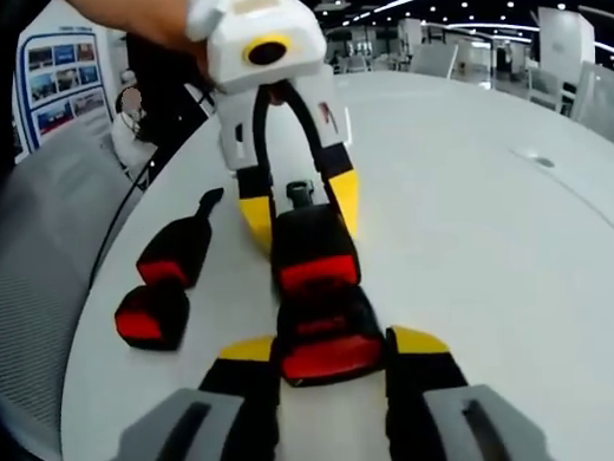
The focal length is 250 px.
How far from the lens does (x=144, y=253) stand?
17.0 cm

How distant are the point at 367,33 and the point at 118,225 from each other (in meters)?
6.676

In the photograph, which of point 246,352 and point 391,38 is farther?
point 391,38

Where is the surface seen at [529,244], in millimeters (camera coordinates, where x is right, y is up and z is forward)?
(182, -13, 144)

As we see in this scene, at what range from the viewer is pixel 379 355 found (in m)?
0.098

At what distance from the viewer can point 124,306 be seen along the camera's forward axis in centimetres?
12.9

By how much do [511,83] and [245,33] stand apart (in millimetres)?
6566

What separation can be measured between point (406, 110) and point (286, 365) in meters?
0.545

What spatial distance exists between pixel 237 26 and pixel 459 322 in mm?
195

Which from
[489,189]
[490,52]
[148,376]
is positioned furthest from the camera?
[490,52]

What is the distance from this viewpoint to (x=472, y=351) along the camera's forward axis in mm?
102

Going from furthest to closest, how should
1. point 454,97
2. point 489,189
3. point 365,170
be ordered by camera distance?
1. point 454,97
2. point 365,170
3. point 489,189

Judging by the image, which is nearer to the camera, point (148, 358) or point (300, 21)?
point (300, 21)

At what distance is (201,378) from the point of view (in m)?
0.121

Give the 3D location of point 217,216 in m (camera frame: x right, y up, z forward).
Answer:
(-0.096, 0.014, 0.255)

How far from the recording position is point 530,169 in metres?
0.225

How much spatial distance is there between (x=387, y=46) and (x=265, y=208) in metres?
6.609

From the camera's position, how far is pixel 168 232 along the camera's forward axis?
0.195 meters

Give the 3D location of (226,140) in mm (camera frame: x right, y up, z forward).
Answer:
(-56, 62, 158)

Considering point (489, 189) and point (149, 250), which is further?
point (489, 189)

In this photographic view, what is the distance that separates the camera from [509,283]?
126 mm

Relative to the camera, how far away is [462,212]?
0.629 feet

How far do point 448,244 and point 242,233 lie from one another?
0.175m
